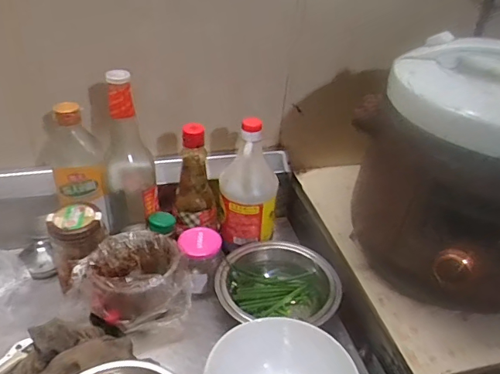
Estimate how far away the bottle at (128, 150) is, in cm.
63.9
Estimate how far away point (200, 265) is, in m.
0.619
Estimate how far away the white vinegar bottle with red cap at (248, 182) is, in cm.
67.2
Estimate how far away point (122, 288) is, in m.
0.556
